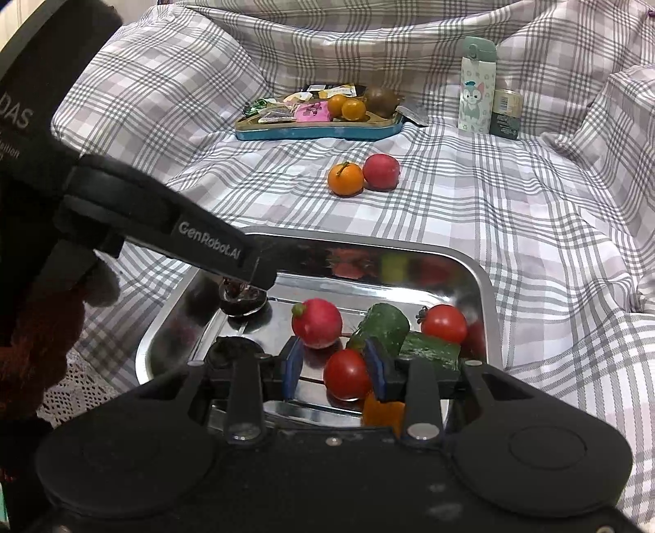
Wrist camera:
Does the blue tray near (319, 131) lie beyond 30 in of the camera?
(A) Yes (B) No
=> B
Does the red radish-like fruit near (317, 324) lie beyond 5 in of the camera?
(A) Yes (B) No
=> A
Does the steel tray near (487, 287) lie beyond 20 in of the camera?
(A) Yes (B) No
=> B
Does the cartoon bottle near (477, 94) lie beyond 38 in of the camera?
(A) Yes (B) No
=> B
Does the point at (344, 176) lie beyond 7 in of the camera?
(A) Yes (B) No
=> A
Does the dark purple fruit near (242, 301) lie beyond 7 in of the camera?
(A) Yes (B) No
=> A
